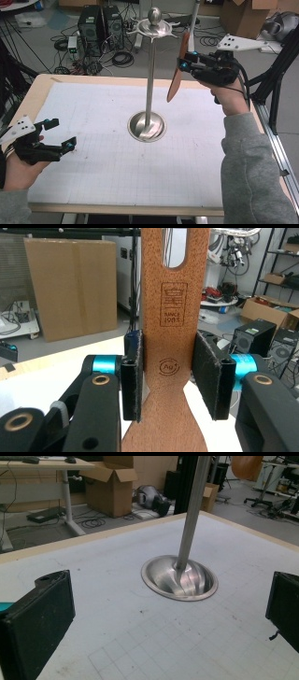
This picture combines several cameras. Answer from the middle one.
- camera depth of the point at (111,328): 227.4 cm
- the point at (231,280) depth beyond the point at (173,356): 316.2 cm
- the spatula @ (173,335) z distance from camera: 8.7 cm
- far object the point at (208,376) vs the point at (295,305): the point at (295,305)
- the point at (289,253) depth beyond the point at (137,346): 228.1 cm
